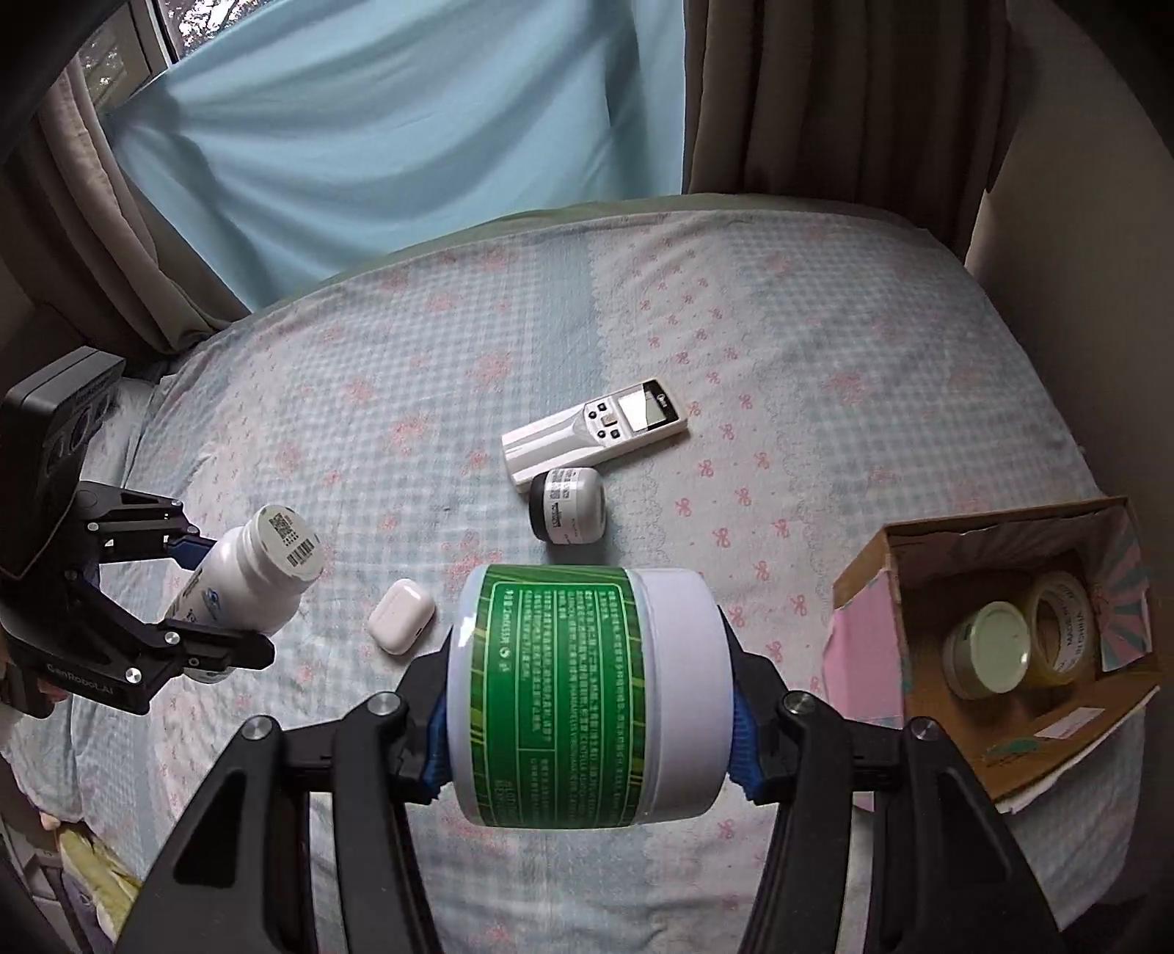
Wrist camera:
Question: Across the image, toward the open cardboard box @ (874, 588), which way does the white remote need to go? Left or right?
Answer: Right

Question: quick one: in the image, would the white remote go down or up to get to the open cardboard box @ (874, 588)?
Answer: Down

Question: Hey, quick question: would the small black-and-white jar be narrow enough for the gripper if the fingers open to 96 mm? Return a boolean.
Answer: True

Question: Which side of the image would the white remote move toward on its way to the white earbud case @ (400, 615), the left or the right?
Answer: Left

Question: Which side of the image would the open cardboard box @ (874, 588) move toward on its way to the small black-and-white jar, the left or the right?
Answer: Left

Question: To end up at the open cardboard box @ (874, 588), does the white earbud case @ (400, 615) have to move farther from the camera or closer to it?
Answer: Closer

Question: Would you say the open cardboard box @ (874, 588) is closer to the viewer than the white remote, or farther from the viewer?
Answer: Closer

Question: Assuming the white earbud case @ (400, 615) stays put, should the white remote be carried down or up in the picture to reach it?
Answer: Down

